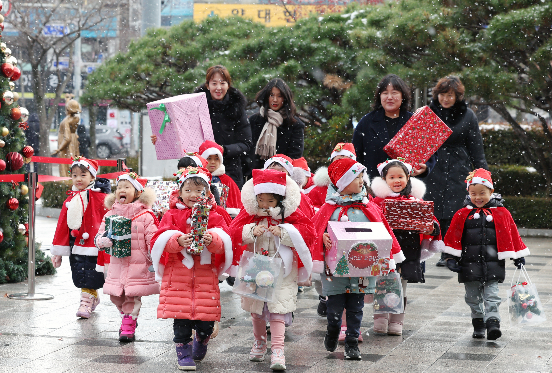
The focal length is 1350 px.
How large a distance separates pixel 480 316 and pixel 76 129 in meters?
27.6

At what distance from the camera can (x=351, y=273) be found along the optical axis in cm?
866

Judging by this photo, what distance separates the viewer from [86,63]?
183ft

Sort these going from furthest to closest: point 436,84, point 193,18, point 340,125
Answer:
1. point 193,18
2. point 340,125
3. point 436,84

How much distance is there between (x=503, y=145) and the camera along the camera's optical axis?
2714 cm

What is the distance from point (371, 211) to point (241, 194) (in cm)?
94

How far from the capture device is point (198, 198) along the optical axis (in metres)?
8.73

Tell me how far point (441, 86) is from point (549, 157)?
1115cm

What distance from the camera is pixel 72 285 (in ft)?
46.8

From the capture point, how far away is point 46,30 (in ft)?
140

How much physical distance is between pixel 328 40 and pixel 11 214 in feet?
44.0

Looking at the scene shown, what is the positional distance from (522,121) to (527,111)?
45.3 feet

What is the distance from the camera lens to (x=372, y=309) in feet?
39.9

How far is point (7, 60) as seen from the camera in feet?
47.3

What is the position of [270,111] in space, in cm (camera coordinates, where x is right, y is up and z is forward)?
(-6, 72, 1299)

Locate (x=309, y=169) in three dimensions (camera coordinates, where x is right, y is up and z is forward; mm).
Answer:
(346, 179, 13906)

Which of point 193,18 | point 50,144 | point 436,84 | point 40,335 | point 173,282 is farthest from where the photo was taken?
point 50,144

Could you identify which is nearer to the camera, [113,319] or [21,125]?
[113,319]

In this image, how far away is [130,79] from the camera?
30672 mm

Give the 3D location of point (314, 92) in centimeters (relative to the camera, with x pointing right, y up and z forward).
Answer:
(76, 184, 2639)

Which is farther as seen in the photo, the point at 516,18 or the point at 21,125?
the point at 516,18

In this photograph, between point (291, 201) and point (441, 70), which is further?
point (441, 70)

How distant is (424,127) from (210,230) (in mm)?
3269
